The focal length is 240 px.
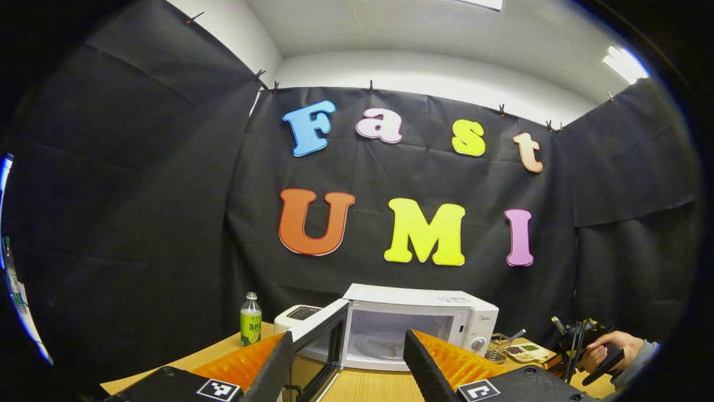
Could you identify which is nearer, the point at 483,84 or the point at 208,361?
the point at 208,361

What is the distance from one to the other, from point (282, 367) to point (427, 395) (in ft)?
0.269

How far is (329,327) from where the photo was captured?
1.245ft

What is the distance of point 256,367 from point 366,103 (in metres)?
1.276

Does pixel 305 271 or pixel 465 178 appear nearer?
pixel 305 271

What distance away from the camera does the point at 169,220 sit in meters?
0.639

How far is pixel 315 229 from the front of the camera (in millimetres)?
926

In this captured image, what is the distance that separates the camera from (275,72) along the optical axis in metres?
1.295

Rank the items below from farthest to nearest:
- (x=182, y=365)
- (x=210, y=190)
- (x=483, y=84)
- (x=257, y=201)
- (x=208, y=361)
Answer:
(x=483, y=84), (x=257, y=201), (x=210, y=190), (x=208, y=361), (x=182, y=365)

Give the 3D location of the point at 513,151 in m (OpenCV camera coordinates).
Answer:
(0.824, -0.328, 1.035)

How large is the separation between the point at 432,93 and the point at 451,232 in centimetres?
92.3

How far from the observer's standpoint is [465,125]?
43.48 inches

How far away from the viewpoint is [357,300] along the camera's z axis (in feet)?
1.641

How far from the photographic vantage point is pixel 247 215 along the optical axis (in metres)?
0.897

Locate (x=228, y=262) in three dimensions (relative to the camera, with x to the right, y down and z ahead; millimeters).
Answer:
(-550, 284, 865)

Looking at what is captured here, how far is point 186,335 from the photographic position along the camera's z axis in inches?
23.23

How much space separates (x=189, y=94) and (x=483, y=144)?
1.383 metres

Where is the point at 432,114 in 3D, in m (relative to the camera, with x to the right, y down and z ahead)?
(0.389, -0.525, 1.124)

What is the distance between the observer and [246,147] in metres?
0.974

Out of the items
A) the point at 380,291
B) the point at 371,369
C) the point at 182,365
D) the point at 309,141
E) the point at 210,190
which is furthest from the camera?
the point at 309,141

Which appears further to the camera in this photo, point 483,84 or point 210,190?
point 483,84

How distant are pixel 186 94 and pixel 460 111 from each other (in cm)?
132.0

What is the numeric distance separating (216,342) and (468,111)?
1823 millimetres
